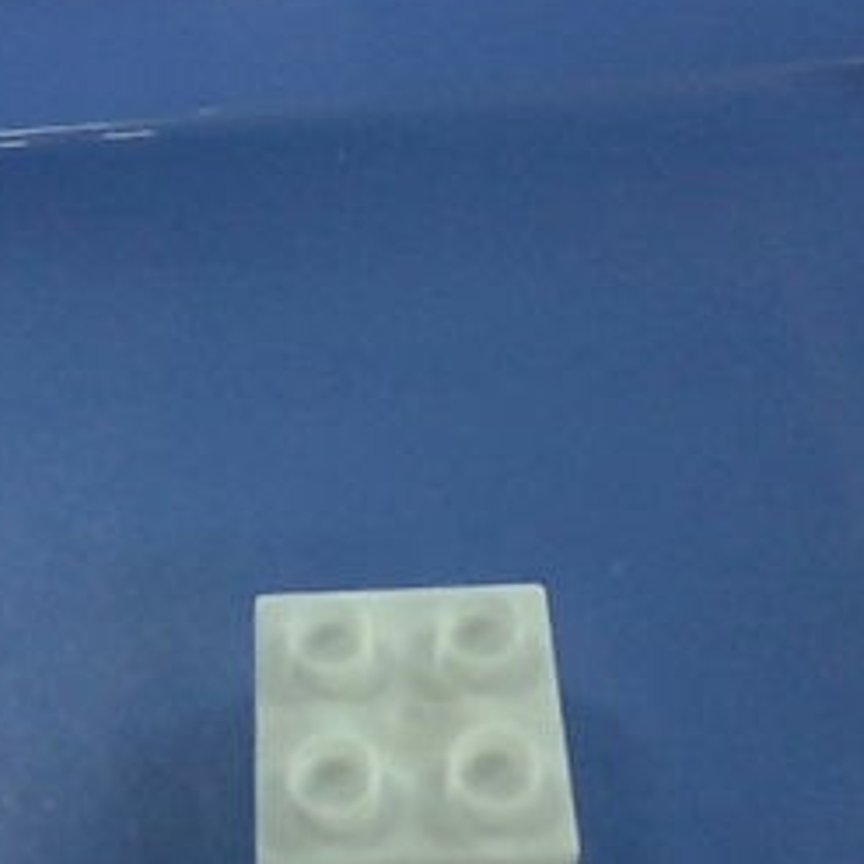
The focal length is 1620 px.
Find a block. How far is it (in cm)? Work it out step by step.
Pixel: (404, 701)
Edges: (257, 740), (561, 724)
Size in pixels = sqrt((561 - 257)^2 + (740 - 724)^2) = 304 px
True size: about 3.1 cm
Distance from the camera = focal length * true size / size in pixels = 1620 * 3.1 / 304 = 16.5 cm
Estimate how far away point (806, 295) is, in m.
0.228
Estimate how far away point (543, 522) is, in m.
0.205
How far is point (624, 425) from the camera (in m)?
0.214
